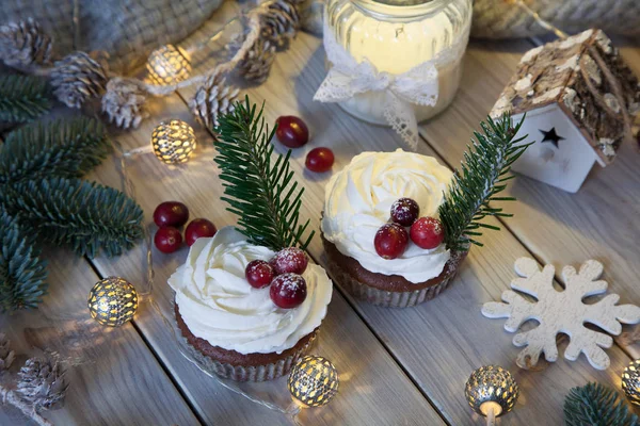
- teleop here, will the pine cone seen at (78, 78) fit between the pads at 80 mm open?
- Yes.
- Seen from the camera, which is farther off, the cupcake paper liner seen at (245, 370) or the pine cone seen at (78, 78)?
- The pine cone.
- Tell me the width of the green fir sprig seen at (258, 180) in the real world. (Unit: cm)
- Approximately 3.4 cm.
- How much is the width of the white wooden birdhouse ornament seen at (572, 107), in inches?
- Approximately 2.8 in.
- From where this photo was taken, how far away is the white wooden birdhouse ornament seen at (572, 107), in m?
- Approximately 0.596 m.
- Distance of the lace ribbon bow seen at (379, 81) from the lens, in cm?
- Approximately 63.2 cm.
